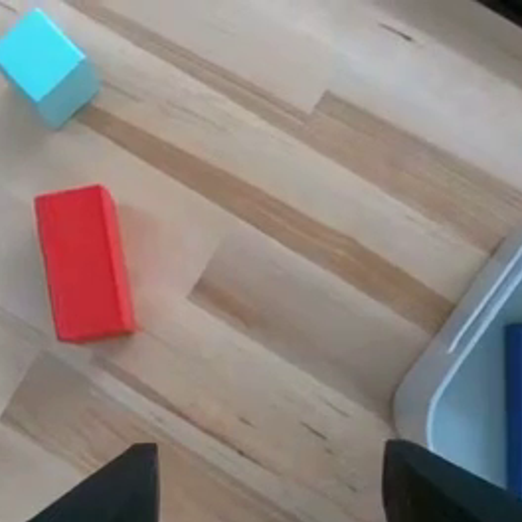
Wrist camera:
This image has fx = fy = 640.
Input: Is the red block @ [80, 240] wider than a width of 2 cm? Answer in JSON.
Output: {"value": true}
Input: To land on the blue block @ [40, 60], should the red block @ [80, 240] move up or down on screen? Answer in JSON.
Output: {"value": "up"}
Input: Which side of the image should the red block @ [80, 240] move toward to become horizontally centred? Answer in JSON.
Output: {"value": "right"}
